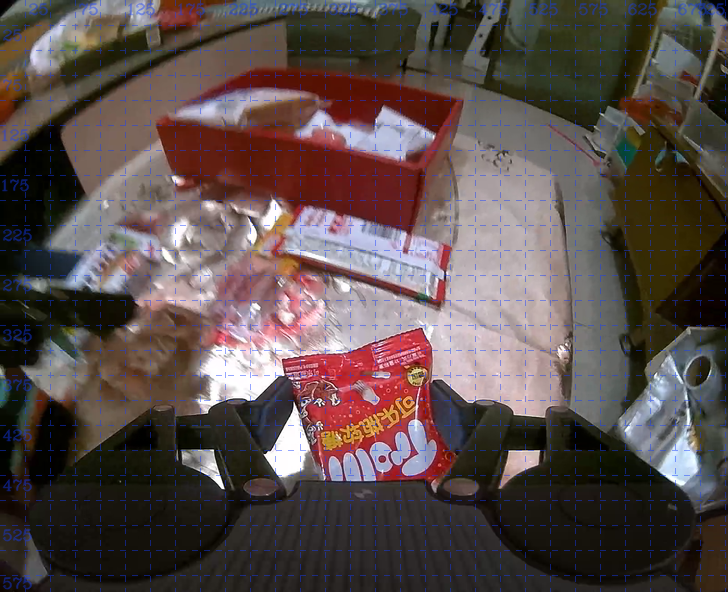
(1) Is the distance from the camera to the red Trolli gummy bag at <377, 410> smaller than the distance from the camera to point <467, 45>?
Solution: yes
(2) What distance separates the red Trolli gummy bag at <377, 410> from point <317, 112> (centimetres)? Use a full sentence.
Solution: Between the red Trolli gummy bag at <377, 410> and point <317, 112>, the distance is 31.4cm.
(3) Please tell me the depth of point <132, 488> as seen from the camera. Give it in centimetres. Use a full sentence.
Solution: The estimated depth of point <132, 488> from the camera is 4.7cm.
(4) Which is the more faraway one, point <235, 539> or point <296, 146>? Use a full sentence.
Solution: Of point <235, 539> and point <296, 146>, the more distant from the viewpoint is point <296, 146>.
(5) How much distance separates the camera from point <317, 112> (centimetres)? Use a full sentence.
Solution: Point <317, 112> appears at a camera distance of 31.4cm.
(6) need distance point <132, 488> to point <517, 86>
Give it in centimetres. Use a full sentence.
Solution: Between point <132, 488> and point <517, 86>, the distance is 204.4cm.
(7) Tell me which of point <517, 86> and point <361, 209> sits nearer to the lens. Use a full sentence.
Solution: Point <517, 86> and point <361, 209> differ in depth, and the closer of them is point <361, 209>.
